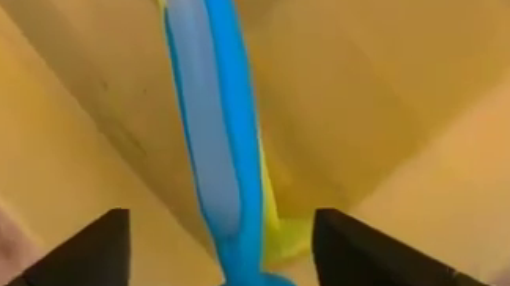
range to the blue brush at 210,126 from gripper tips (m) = 0.030
